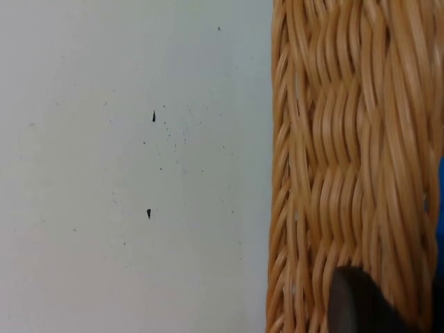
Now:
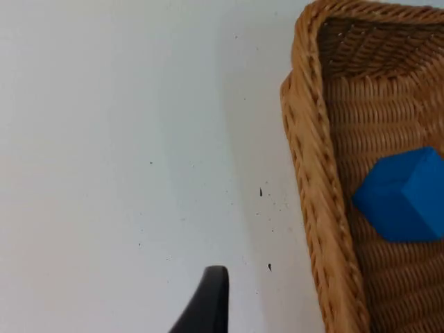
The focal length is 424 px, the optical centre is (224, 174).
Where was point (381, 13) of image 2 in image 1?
out of view
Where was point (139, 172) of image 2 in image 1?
out of view
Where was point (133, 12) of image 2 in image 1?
out of view
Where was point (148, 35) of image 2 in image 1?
out of view
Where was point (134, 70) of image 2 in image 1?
out of view
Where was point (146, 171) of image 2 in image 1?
out of view
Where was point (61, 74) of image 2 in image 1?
out of view
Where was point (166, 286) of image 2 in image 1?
out of view
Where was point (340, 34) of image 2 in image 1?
out of view
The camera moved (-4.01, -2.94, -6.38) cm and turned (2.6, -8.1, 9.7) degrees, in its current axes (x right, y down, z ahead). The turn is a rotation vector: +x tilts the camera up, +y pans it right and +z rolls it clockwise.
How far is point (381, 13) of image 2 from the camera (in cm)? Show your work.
In image 1: out of view, so can't triangulate
Depth ≈ 30.7 cm
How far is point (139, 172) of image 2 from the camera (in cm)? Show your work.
In image 1: out of view, so can't triangulate
Depth ≈ 28.2 cm
